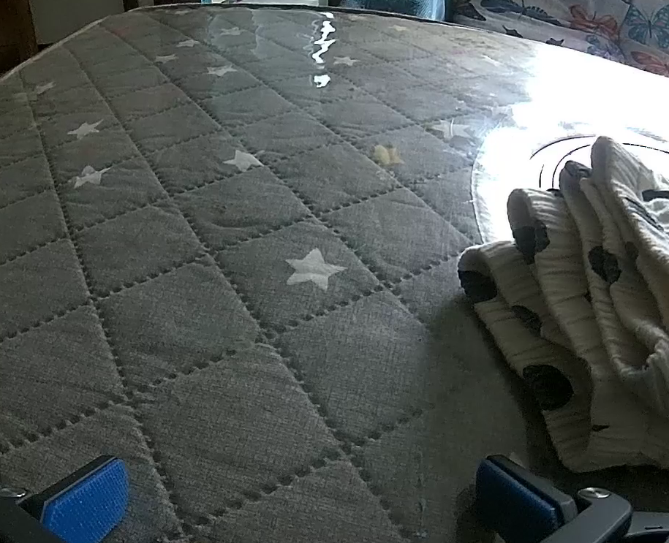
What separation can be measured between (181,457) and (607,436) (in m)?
0.11

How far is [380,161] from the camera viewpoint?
0.925 feet

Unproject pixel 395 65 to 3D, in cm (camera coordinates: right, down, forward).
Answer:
(4.8, -16.2, 40.5)

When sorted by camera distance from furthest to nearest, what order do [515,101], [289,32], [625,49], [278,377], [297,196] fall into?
[625,49] → [289,32] → [515,101] → [297,196] → [278,377]

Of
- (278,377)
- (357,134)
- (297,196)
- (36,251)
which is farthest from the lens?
(357,134)

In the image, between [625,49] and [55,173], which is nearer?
[55,173]

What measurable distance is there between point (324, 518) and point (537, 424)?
70 millimetres

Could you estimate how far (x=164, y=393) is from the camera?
0.501ft

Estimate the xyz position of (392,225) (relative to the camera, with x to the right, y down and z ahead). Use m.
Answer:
(0.025, -0.020, 0.236)

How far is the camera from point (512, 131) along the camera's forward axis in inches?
12.86

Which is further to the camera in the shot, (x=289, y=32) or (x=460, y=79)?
(x=289, y=32)

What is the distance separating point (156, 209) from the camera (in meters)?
0.23

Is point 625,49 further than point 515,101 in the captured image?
Yes

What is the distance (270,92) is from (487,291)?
0.23 metres

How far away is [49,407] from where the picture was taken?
0.471 feet

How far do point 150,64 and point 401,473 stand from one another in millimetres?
383

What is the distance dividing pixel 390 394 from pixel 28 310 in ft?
0.43

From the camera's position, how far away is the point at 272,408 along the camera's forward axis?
0.498 ft

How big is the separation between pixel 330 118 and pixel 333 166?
59 millimetres

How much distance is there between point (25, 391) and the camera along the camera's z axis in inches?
5.79

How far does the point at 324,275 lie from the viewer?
8.04 inches

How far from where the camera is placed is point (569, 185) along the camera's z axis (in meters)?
0.17

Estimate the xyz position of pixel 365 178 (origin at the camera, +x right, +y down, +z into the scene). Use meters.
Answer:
(0.015, -0.046, 0.266)
